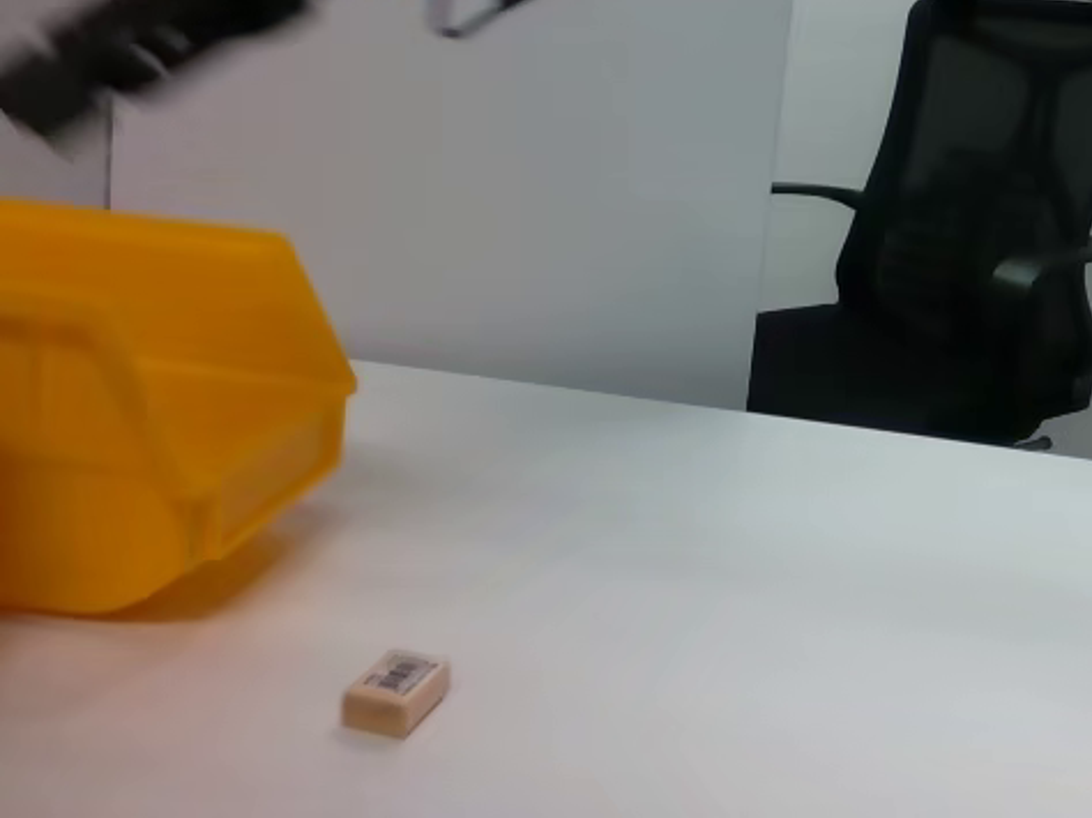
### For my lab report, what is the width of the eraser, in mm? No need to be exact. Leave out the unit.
23

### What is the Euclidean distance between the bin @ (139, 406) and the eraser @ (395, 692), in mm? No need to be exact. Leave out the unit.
124

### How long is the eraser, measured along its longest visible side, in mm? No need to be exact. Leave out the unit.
32

